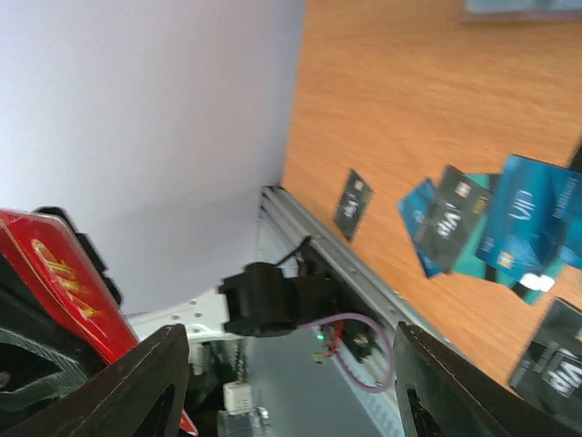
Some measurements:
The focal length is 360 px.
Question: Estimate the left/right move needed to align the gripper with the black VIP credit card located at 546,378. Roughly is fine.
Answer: 18 centimetres right

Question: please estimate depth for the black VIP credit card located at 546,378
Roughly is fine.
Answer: approx. 25 centimetres

